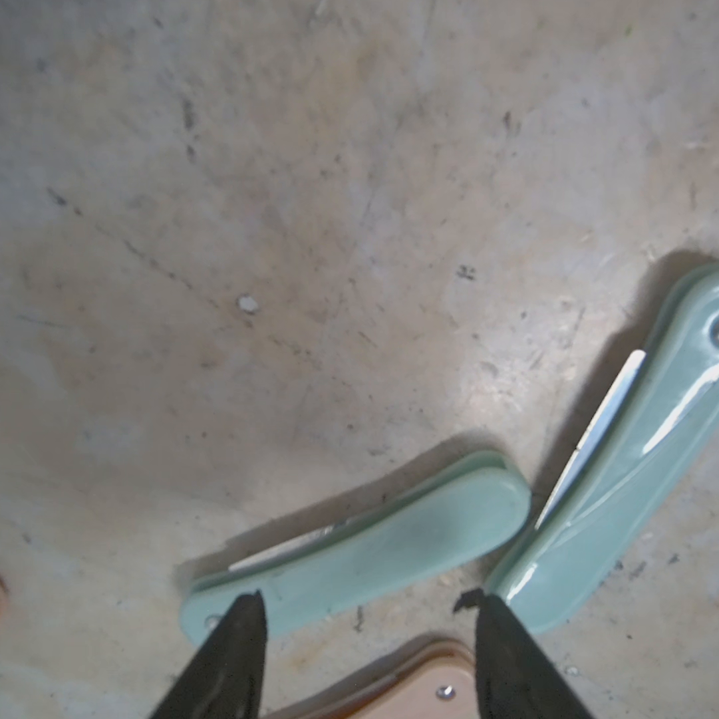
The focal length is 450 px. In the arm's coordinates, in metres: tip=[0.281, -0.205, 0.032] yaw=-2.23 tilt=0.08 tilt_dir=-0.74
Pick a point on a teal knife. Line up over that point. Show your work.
Teal knife: at (366, 555)
Spot straight below the gripper: (355, 533)
Gap right in the picture ≈ 0.003 m
Gap up in the picture ≈ -0.007 m
Picture right, in the arm's axes = (cos(yaw), sin(yaw)) = (cos(-2.23), sin(-2.23)) = (-0.612, -0.790)
Picture up, in the arm's axes = (-sin(yaw), cos(yaw)) = (0.790, -0.612)
Move = gap right * picture right + gap up * picture up = 0.003 * (-0.612, -0.790) + (-0.007) * (0.790, -0.612) = (-0.007, 0.002) m
Target = tip + move = (0.281, -0.205) + (-0.007, 0.002) = (0.274, -0.203) m
Length of the move = sqrt((-0.007)^2 + 0.002^2) = 0.007 m
Lined up to begin with (within 0.02 m)? 0.007 < 0.02, so yes
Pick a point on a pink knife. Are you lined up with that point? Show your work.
Pink knife: at (399, 693)
Spot straight below the gripper: (355, 533)
Gap right in the picture ≈ 0.012 m
Gap up in the picture ≈ -0.054 m
Picture right, in the arm's axes = (cos(yaw), sin(yaw)) = (cos(-2.23), sin(-2.23)) = (-0.612, -0.790)
Picture up, in the arm's axes = (-sin(yaw), cos(yaw)) = (0.790, -0.612)
Move = gap right * picture right + gap up * picture up = 0.012 * (-0.612, -0.790) + (-0.054) * (0.790, -0.612) = (-0.050, 0.024) m
Target = tip + move = (0.281, -0.205) + (-0.050, 0.024) = (0.231, -0.181) m
Length of the move = sqrt((-0.050)^2 + 0.024^2) = 0.055 m
Lined up (within 0.02 m)? 0.055 >= 0.02, so no
